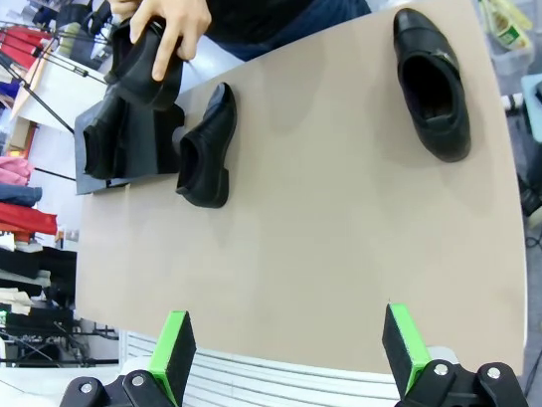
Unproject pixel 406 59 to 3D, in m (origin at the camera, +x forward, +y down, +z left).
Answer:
(0.408, -0.182, -0.168)

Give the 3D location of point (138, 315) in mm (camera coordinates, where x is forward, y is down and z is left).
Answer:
(809, 269, 322)

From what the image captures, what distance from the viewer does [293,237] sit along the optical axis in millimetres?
588

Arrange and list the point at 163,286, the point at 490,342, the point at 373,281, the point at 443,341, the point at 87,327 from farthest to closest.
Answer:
1. the point at 87,327
2. the point at 163,286
3. the point at 373,281
4. the point at 443,341
5. the point at 490,342

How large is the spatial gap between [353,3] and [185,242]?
67.0cm

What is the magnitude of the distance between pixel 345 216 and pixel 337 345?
7.67 inches

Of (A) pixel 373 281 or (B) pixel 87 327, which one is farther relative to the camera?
(B) pixel 87 327

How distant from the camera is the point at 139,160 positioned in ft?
2.618

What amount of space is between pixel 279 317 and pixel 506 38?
1.236 metres

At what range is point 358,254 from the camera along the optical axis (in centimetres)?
51.3

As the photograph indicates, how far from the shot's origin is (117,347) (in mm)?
2394

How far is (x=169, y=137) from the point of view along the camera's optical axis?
79.7cm

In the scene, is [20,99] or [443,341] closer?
[443,341]

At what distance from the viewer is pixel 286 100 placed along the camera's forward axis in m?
0.656

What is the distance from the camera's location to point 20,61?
121.80 inches

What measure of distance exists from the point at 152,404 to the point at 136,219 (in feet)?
2.771

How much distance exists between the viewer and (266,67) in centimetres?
70.7
